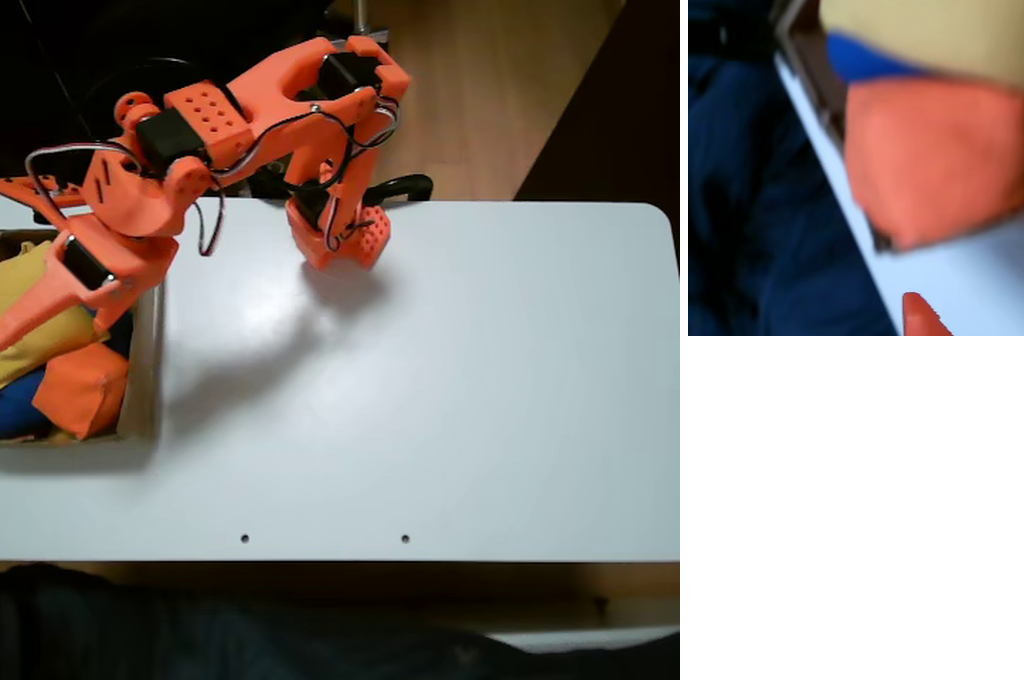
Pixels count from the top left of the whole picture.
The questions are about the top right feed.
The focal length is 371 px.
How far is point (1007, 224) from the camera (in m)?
0.118
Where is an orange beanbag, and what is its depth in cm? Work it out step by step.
Pixel: (940, 157)
Endpoints: (939, 77), (939, 241)
Apparent size = 241 - 77 = 164 px
Physical size ≈ 5.5 cm
Depth = focal length * physical size / apparent size = 371 * 5.5 / 164 = 12.4 cm
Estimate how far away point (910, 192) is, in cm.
12.0
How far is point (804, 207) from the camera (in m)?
0.378
